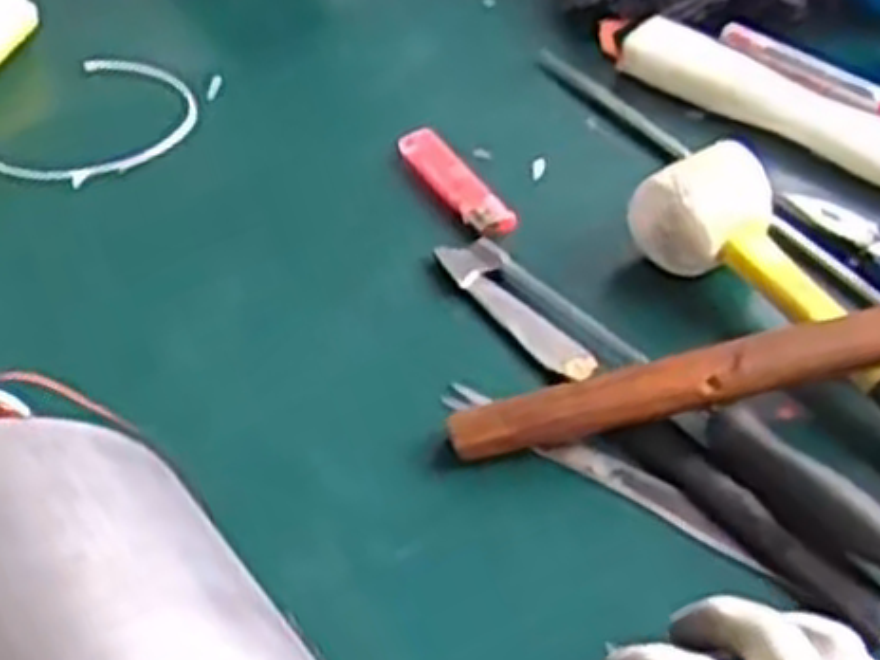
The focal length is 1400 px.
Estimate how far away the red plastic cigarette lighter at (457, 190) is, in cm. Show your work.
Opposite edges: (406, 133), (503, 237)
Real size ≈ 7.0 cm
Apparent size = √((503 - 406)² + (237 - 133)²) = 142 px
Distance from the camera = focal length · real size / apparent size = 1400 · 7.0 / 142 = 69.0 cm
